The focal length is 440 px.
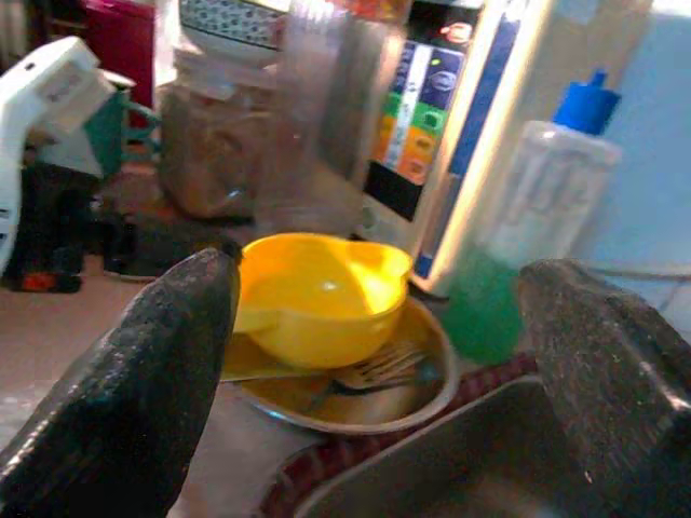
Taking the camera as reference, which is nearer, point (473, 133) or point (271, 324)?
point (271, 324)

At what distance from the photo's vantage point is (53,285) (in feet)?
0.643

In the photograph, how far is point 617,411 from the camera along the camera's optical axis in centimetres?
6.7

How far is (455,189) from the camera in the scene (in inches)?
12.76

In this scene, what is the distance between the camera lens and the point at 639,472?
0.062 metres

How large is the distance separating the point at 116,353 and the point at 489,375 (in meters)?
0.304

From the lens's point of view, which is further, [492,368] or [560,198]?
[492,368]

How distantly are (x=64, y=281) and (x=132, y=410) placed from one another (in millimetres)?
171

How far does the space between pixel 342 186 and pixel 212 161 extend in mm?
117

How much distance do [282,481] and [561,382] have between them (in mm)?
167

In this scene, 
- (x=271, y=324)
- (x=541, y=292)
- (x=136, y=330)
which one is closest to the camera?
(x=136, y=330)

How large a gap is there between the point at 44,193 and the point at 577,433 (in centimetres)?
20.5

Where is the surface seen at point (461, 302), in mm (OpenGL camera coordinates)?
(89, -38, -324)

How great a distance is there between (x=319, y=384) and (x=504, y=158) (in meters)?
0.193

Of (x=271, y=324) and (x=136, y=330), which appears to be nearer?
(x=136, y=330)

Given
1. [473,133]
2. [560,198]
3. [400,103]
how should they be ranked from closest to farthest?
[560,198]
[473,133]
[400,103]

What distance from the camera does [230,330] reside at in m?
0.093

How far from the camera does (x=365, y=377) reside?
0.848ft

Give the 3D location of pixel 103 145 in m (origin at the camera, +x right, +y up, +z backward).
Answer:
(-0.229, 0.103, -0.416)

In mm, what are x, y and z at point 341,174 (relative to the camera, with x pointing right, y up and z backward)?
(0, 69, -387)

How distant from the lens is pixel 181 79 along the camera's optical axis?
382 millimetres

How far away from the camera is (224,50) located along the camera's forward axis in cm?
36.1

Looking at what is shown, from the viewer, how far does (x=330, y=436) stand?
9.22 inches
